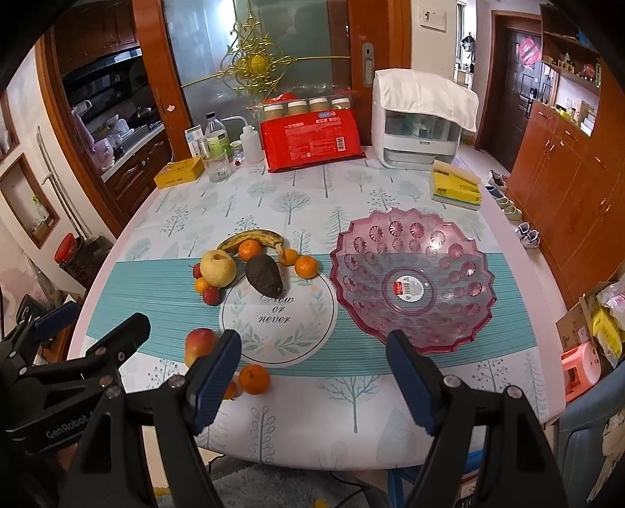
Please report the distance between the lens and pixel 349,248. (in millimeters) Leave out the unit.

388

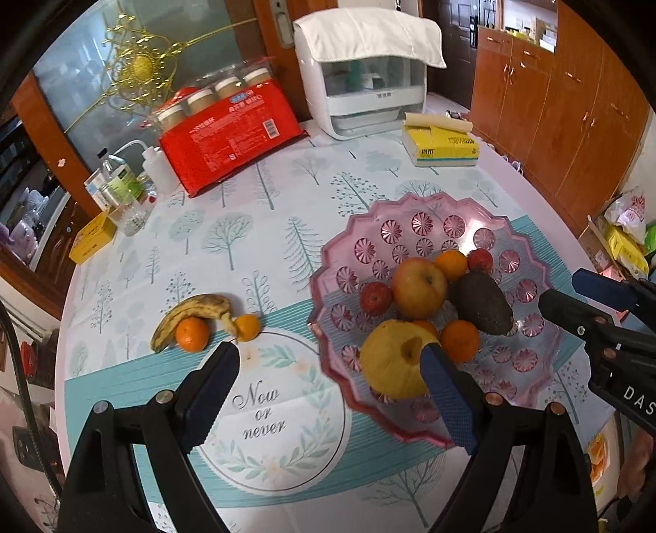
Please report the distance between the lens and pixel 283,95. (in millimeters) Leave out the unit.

436

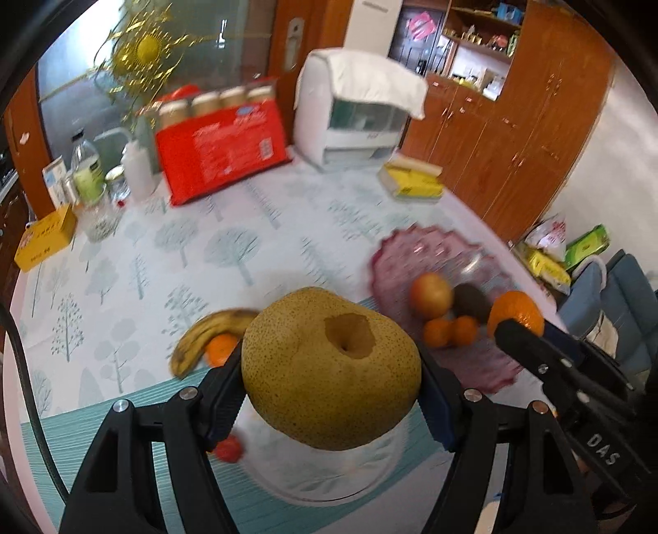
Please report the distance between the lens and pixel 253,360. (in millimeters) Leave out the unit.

87

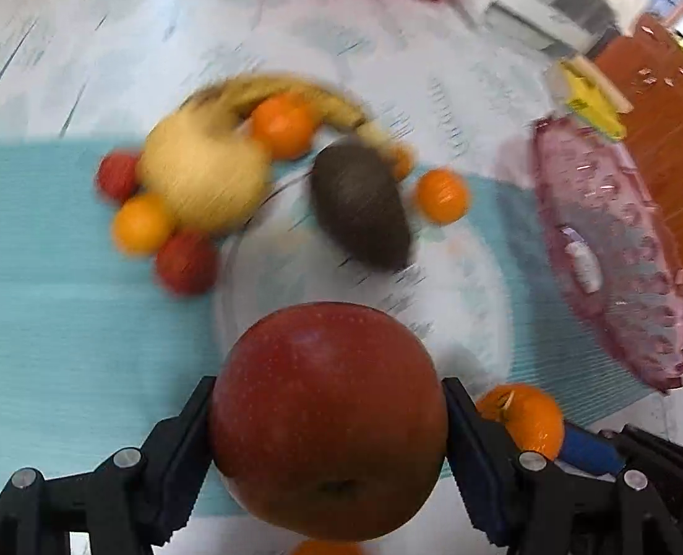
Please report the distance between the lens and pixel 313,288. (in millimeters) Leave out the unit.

217

